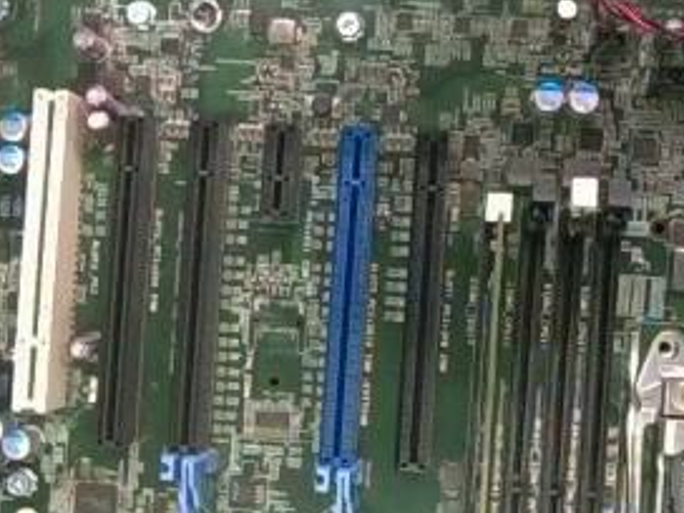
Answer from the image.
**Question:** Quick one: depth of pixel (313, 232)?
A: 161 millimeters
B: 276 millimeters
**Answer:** B

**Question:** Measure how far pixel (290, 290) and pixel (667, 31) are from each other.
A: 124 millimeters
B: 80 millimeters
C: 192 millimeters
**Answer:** A

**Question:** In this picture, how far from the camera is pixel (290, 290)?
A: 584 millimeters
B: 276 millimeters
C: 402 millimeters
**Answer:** B

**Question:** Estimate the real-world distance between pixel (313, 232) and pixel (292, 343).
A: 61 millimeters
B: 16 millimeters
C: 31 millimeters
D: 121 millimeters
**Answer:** C

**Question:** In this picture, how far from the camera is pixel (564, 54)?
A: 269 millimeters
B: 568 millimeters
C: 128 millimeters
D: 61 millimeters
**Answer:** A

